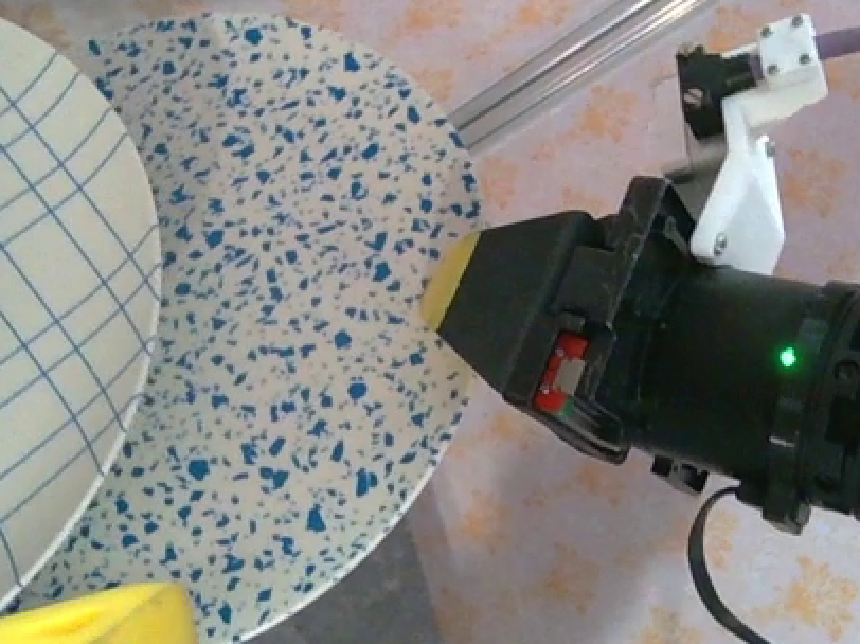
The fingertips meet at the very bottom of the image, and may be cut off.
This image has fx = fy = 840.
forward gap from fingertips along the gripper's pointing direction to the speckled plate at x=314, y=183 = 21.1 cm
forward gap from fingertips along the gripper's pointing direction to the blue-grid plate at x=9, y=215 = 19.6 cm
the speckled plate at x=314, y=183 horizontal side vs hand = left
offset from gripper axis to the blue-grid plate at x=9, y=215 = left by 18.1 cm and down by 2.1 cm
